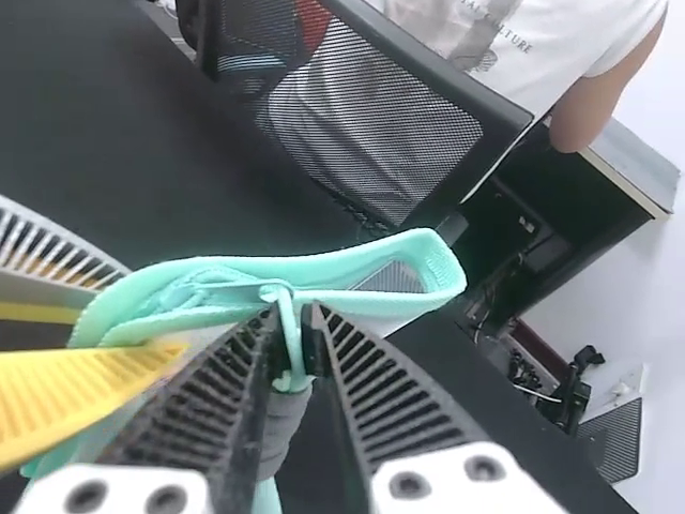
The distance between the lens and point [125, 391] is 12.8cm.
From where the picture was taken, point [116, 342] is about 13.5cm away.
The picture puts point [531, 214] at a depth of 163.5cm.
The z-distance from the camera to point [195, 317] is 13.9cm.
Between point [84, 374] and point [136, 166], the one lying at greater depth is point [136, 166].
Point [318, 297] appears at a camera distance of 14.4cm.
